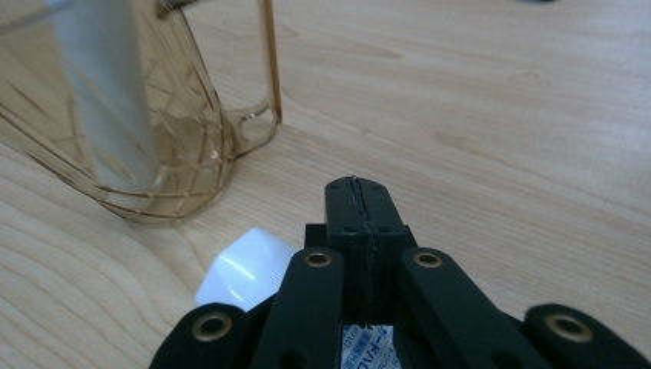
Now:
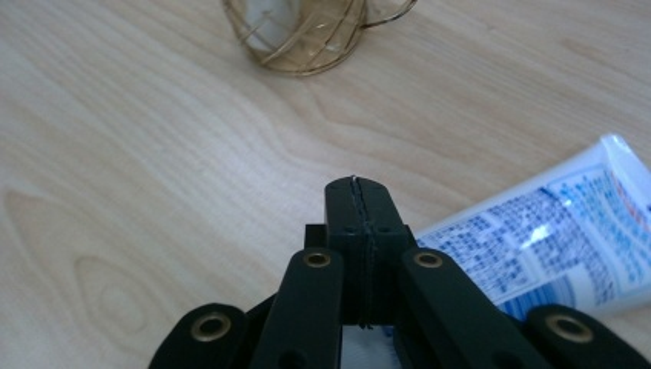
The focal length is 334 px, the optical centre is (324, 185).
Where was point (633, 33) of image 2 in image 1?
[495, 116]
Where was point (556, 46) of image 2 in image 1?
[430, 141]
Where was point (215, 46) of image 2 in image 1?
[81, 203]
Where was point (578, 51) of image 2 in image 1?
[450, 143]
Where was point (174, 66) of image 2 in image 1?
[32, 236]
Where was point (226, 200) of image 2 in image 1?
out of view
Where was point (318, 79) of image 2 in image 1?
[194, 223]
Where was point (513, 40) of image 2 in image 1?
[388, 142]
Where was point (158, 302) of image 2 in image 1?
out of view
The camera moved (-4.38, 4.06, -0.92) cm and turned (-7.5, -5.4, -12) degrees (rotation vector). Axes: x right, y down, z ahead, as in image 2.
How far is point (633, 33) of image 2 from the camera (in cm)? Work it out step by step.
Same point in image 1: (495, 116)
Lens distortion: small
With the camera's turn undone = (495, 116) rotated by (7.5, 5.4, 12) degrees = (559, 108)
Shift in y = 108 - 33 = 75 px
Pixels from centre = 108 - 185 = -77 px
Depth = (focal length * move down - pixels from centre * move ahead) / shift = (334 * 4.06 - (-77) * (-0.92)) / 75 = (1356.04 - 70.84) / 75 = 1285.2 / 75 = 17.1 cm
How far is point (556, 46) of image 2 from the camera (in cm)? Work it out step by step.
Same point in image 1: (430, 141)
Lens distortion: small
With the camera's turn undone = (430, 141) rotated by (7.5, 5.4, 12) degrees = (481, 121)
Shift in x = 481 - 556 = -75 px
Pixels from centre = 481 - 324 = 157 px
Depth = (focal length * move right - pixels from centre * move ahead) / shift = (334 * (-4.38) - 157 * (-0.92)) / (-75) = (-1462.92 - (-144.44)) / (-75) = -1318.48 / (-75) = 17.6 cm
